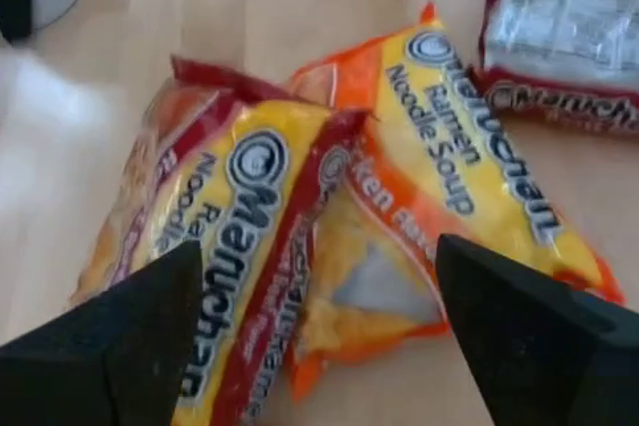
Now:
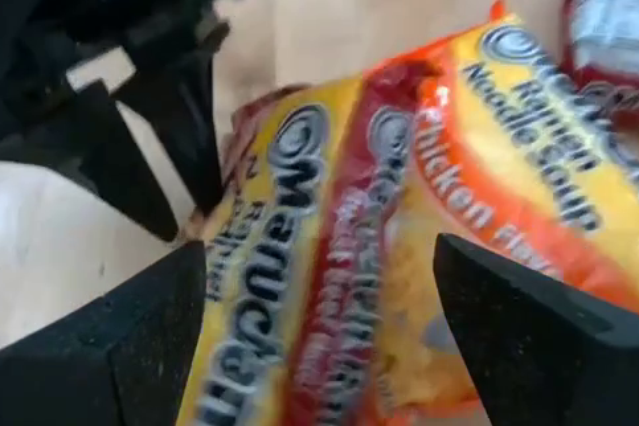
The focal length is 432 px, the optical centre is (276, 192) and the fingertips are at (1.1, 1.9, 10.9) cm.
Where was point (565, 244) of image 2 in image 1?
[445, 226]
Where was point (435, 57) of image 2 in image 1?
[366, 56]
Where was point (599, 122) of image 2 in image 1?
[488, 123]
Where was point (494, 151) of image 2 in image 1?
[401, 144]
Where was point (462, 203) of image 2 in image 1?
[370, 190]
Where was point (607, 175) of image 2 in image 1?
[487, 169]
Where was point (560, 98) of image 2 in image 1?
[460, 101]
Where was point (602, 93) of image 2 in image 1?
[508, 90]
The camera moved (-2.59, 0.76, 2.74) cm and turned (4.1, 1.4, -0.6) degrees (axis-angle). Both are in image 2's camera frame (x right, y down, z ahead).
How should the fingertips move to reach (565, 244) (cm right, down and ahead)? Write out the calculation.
In image 1: (445, 226)
Lens distortion: small
Without the rotation = (445, 226) rotated by (-4.1, -1.4, 0.6) degrees = (434, 259)
Parallax in x = 434 - 565 = -131 px
Pixels from centre = 434 - 276 = 158 px
Depth = (focal length × move right - pixels from centre × move ahead) / parallax = (432 × (-2.59) - 158 × 2.74) / (-131) = (-1118.88 - 432.92) / (-131) = -1551.8 / (-131) = 11.8 cm
Right of the camera = (x - centre x) × depth / focal length = (565 - 276) × 11.8 / 432 = 7.9 cm
Down from the camera = (y - centre y) × depth / focal length = (244 - 192) × 11.8 / 432 = 1.4 cm
From the fingertips = (right, down, depth) - fingertips = (7.9, 1.4, 11.8) - (1.1, 1.9, 10.9) = (6.8, -0.5, 0.9) cm
Would closing now pinch that exact spot? no
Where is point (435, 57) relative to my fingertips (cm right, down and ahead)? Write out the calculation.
In image 1: (366, 56)
Lens distortion: small
Without the rotation = (366, 56) rotated by (-4.1, -1.4, 0.6) degrees = (355, 91)
Parallax in x = 355 - 435 = -80 px
Pixels from centre = 355 - 276 = 79 px
Depth = (focal length × move right - pixels from centre × move ahead) / parallax = (432 × (-2.59) - 79 × 2.74) / (-80) = (-1118.88 - 216.46) / (-80) = -1335.34 / (-80) = 16.7 cm
Right of the camera = (x - centre x) × depth / focal length = (435 - 276) × 16.7 / 432 = 6.1 cm
Down from the camera = (y - centre y) × depth / focal length = (57 - 192) × 16.7 / 432 = -5.2 cm
From the fingertips = (right, down, depth) - fingertips = (6.1, -5.2, 16.7) - (1.1, 1.9, 10.9) = (5.0, -7.1, 5.8) cm
Would closing now pinch that exact spot? no
